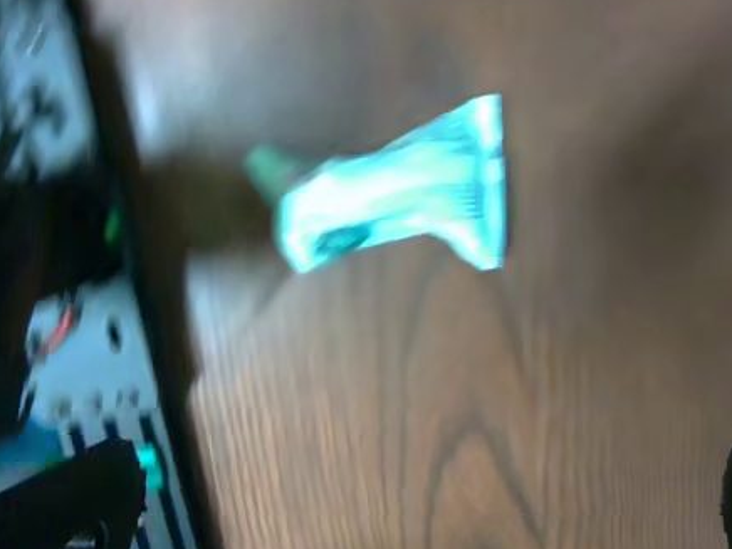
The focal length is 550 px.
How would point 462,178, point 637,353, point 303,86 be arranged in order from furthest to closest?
point 637,353
point 303,86
point 462,178

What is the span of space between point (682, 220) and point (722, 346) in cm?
8.2

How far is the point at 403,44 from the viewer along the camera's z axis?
0.281 metres

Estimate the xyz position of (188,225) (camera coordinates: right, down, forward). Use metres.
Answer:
(-0.096, -0.026, 0.303)

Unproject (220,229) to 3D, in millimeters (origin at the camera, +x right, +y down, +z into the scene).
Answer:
(-79, -25, 303)

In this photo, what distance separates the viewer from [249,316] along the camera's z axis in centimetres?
31.3

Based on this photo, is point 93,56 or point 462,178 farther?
point 93,56

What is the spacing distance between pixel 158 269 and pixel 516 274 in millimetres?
199

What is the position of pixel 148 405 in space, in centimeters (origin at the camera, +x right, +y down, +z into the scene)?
(-12.1, 7.3, 31.0)

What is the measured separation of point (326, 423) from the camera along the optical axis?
12.82 inches

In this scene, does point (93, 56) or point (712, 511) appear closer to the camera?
point (93, 56)

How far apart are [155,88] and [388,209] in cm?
14.1

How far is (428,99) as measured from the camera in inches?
11.26

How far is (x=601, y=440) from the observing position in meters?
0.323

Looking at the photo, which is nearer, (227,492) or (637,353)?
(637,353)

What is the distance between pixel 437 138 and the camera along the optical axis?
259 mm

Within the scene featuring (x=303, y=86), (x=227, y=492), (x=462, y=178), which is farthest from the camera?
(x=227, y=492)

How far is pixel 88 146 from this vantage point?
0.274m

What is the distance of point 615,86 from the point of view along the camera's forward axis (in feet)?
0.922

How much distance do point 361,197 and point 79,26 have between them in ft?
0.566

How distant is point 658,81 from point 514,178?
0.299 feet

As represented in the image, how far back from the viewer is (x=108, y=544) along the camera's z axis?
0.088m

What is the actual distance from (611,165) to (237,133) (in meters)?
0.202
